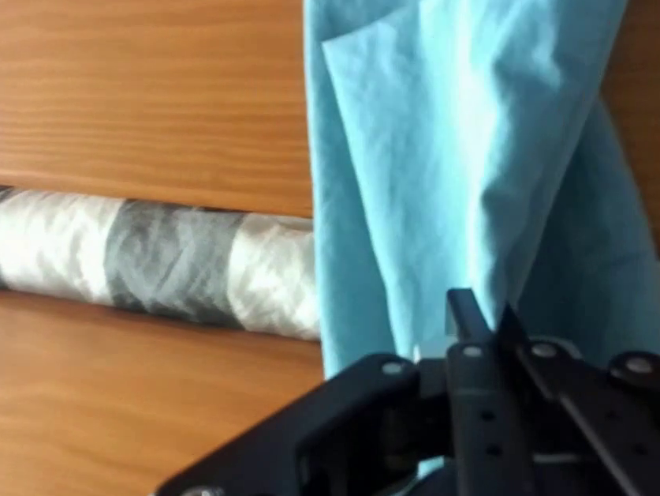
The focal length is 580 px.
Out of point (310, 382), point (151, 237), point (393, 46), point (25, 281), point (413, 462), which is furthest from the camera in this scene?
point (25, 281)

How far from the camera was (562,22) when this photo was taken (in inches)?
5.99

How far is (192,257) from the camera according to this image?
29.2 cm

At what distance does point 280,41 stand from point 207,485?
0.703 ft

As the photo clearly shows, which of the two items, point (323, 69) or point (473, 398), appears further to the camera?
point (323, 69)

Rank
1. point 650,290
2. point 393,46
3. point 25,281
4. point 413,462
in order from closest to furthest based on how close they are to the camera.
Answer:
point 413,462
point 650,290
point 393,46
point 25,281

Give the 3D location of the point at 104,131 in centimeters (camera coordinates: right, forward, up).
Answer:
(-11.2, 29.9, 5.8)

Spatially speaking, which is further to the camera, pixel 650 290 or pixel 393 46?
pixel 393 46

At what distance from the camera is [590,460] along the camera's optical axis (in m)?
0.090

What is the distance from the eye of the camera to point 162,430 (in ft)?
0.953

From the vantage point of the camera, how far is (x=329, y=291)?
22.4 centimetres

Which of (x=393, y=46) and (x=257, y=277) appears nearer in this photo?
(x=393, y=46)

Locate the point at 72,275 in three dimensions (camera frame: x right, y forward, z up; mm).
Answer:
(-141, 331, -15)

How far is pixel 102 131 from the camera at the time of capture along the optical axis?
11.78 inches

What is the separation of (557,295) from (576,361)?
73 mm

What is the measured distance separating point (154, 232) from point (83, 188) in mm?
44

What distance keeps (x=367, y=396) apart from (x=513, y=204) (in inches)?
2.65

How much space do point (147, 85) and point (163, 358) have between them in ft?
0.438

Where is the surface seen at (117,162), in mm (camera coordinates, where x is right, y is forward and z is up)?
(-105, 297, 43)

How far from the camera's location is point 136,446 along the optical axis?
296 millimetres

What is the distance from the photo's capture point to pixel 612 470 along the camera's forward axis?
82 mm

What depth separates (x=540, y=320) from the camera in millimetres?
190

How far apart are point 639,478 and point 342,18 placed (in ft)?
0.628
